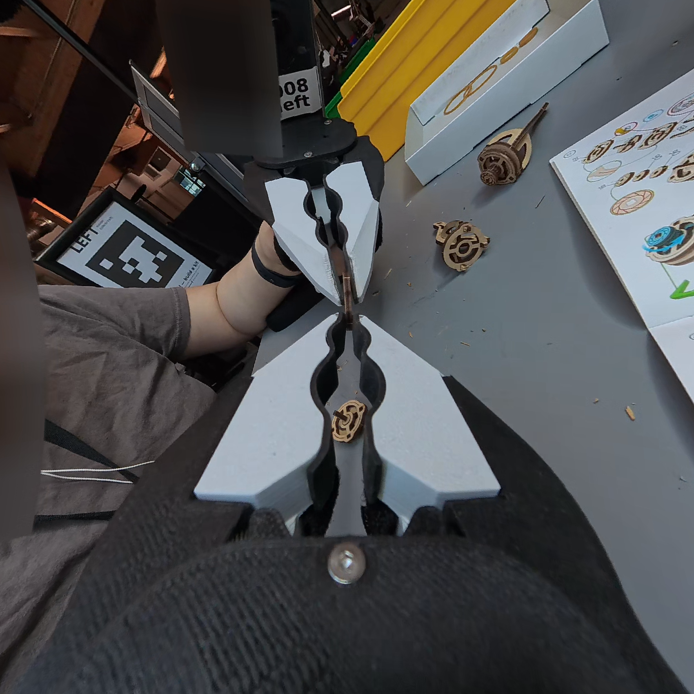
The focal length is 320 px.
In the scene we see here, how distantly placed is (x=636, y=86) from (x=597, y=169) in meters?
0.078

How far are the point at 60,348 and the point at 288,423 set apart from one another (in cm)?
37.9

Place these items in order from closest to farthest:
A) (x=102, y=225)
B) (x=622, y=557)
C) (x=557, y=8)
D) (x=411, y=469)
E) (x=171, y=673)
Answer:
(x=171, y=673)
(x=411, y=469)
(x=622, y=557)
(x=557, y=8)
(x=102, y=225)

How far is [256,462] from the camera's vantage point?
2.80 inches

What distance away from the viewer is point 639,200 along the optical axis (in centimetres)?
13.7

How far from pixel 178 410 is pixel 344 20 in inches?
195.04

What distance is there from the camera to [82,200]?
187.57 inches

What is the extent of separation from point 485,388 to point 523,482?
0.318 feet

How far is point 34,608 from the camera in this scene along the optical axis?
0.792 feet

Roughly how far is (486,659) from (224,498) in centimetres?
5.0

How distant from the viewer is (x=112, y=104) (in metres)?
4.113

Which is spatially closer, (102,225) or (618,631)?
(618,631)

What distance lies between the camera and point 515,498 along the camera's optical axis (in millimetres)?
63

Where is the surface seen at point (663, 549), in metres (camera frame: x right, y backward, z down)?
(0.090, -0.089, 0.058)

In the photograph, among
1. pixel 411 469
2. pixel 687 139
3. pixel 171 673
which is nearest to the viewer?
pixel 171 673

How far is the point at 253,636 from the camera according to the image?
4.4 centimetres

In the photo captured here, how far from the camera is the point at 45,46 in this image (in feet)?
12.016

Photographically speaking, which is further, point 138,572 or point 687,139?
point 687,139

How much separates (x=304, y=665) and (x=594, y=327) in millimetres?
155

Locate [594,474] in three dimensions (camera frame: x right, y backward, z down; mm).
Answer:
(86, -109, 44)

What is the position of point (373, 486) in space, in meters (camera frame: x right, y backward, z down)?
(0.006, -0.075, 0.033)

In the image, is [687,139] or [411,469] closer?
[411,469]

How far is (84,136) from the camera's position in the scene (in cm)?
427.3
